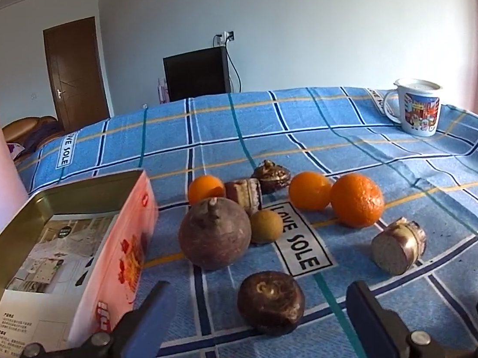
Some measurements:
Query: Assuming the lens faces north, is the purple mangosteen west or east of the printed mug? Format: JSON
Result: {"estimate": "west"}
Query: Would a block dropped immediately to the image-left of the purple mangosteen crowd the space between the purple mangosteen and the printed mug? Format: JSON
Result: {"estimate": "no"}
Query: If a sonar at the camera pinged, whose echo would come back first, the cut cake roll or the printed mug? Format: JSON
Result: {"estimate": "the cut cake roll"}
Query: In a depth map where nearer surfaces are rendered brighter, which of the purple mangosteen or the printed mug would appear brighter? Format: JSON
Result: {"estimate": "the purple mangosteen"}
